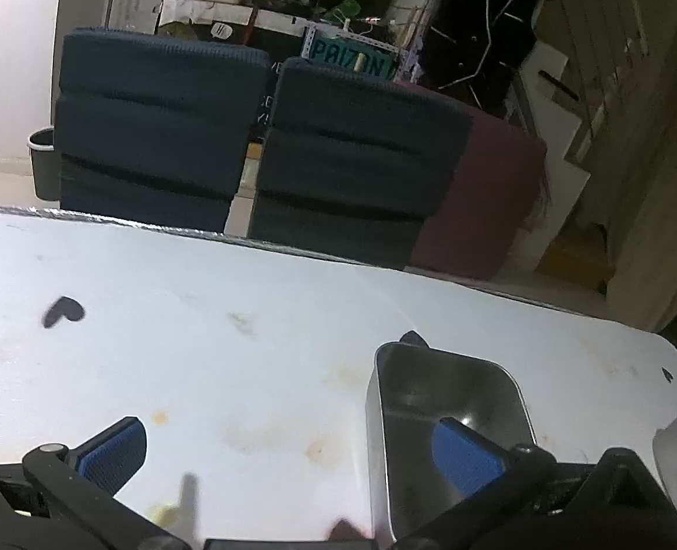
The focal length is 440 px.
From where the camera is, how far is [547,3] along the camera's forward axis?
141.0 centimetres

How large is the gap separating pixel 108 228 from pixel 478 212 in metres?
1.653

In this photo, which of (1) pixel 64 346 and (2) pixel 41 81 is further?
(2) pixel 41 81

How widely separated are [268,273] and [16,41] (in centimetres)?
179.4

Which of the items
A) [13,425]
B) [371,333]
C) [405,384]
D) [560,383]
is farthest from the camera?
[560,383]

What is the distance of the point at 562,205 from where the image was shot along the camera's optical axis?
2044 millimetres

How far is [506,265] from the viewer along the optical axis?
2203 mm

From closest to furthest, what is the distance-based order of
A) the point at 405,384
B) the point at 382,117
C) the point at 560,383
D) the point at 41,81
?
the point at 405,384, the point at 560,383, the point at 382,117, the point at 41,81

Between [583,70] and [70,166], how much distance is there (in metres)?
2.001

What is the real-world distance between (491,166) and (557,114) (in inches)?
19.76

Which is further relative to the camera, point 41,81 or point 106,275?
point 41,81

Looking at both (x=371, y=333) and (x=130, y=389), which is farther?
(x=371, y=333)

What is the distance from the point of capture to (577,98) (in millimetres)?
1686

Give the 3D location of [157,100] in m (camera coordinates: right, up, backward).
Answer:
(-0.270, 0.277, -0.595)

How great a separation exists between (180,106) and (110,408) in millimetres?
532

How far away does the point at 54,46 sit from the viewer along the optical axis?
1282 millimetres

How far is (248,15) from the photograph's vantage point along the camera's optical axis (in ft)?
4.731

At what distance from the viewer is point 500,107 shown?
165.4 centimetres

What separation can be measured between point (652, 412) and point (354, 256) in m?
0.628

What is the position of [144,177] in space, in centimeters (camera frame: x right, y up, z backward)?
(-32.4, 17.3, -67.6)

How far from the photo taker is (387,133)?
72.5cm

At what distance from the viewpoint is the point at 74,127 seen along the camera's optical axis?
2.040 ft

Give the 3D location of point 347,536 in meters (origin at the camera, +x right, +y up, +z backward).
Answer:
(0.007, -0.128, -0.188)
